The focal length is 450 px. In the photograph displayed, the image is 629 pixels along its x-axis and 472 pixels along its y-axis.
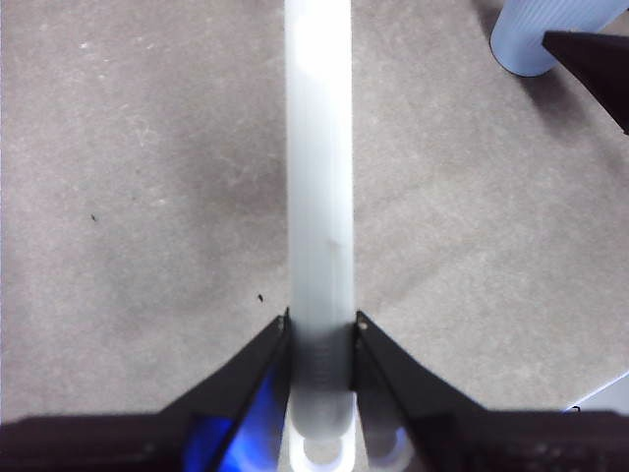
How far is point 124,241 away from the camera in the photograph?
301 millimetres

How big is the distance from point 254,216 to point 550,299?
0.218 meters

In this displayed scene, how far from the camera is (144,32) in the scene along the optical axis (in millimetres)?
345

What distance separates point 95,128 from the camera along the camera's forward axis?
321mm

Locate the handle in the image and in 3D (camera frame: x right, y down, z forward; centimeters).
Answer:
(319, 176), at (-0.1, -1.5, 11.3)

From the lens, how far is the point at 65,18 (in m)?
0.342

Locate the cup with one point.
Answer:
(535, 39)

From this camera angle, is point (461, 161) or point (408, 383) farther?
point (461, 161)

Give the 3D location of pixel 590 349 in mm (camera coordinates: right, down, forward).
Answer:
(186, 78, 311)

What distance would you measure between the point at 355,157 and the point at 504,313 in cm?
15.3

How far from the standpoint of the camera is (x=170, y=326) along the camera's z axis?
29.0 cm

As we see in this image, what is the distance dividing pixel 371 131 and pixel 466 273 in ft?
0.416

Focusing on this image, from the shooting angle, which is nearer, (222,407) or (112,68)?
(222,407)

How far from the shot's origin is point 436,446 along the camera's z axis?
0.067 meters

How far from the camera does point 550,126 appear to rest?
354 mm

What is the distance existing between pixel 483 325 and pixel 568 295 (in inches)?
2.69

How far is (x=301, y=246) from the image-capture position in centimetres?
11.6

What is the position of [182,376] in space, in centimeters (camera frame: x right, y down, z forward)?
(-8.8, 8.8, 28.3)
